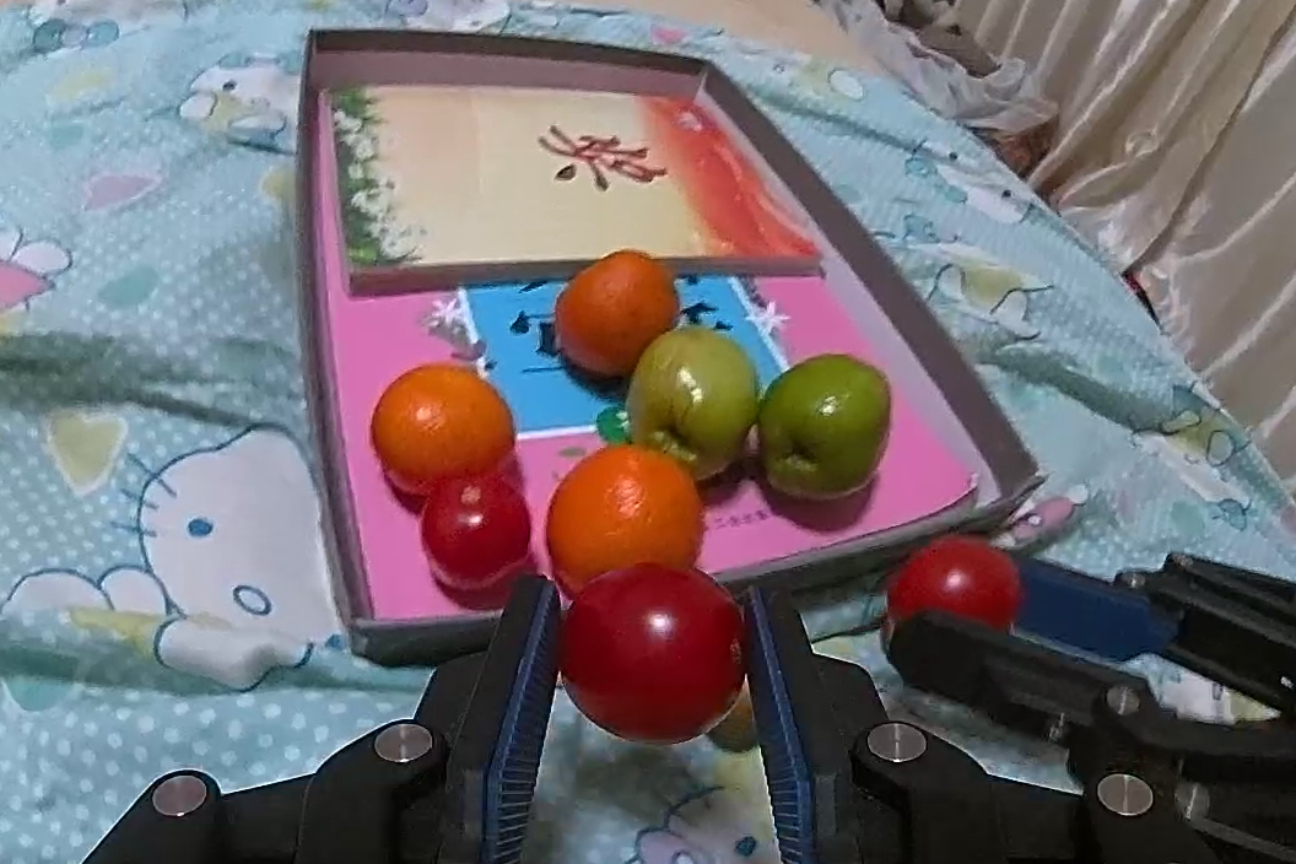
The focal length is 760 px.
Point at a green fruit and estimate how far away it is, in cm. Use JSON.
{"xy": [827, 414], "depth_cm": 21.6}
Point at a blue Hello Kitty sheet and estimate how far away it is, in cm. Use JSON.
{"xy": [63, 442], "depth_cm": 17.0}
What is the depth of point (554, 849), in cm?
14.5
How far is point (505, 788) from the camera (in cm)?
7.6
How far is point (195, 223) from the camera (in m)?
0.23
